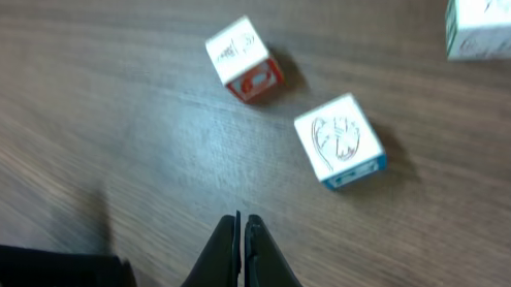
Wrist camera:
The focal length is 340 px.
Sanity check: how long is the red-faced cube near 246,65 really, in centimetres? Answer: 4.2
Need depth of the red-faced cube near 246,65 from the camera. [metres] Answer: 0.176
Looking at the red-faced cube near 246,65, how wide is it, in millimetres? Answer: 28
